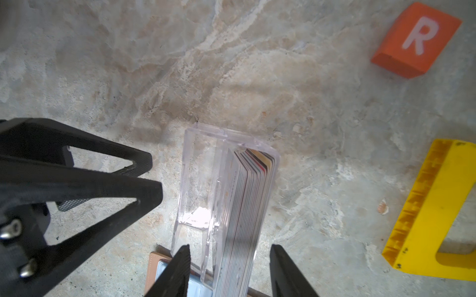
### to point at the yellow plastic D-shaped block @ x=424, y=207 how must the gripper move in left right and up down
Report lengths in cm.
right: 14 cm, up: 1 cm

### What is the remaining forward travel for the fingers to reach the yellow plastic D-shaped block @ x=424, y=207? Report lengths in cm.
approximately 3 cm

